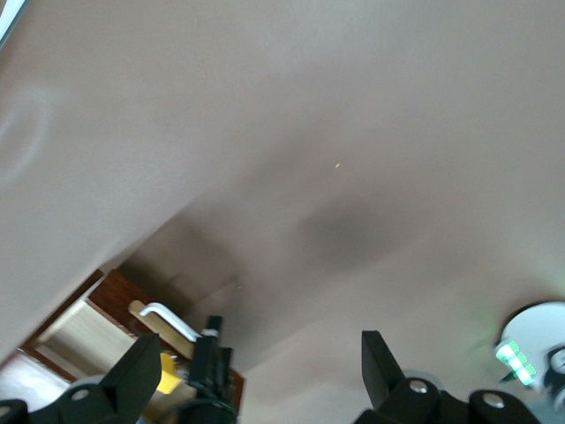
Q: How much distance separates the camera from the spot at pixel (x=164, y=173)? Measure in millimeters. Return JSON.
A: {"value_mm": 596}
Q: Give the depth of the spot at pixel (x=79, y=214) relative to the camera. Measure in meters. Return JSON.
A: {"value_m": 0.649}
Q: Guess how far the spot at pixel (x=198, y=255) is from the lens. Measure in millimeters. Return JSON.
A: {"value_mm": 667}
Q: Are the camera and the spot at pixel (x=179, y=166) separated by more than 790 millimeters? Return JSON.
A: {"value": false}
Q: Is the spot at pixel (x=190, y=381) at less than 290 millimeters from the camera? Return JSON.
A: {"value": false}
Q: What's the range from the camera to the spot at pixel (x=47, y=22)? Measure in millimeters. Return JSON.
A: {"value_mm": 504}
